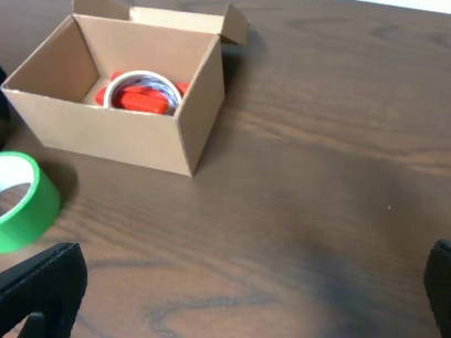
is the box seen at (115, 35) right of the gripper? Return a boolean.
false
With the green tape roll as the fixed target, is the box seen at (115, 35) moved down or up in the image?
down
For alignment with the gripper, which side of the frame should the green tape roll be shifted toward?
right
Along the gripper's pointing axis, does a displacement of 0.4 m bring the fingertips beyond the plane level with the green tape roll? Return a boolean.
true
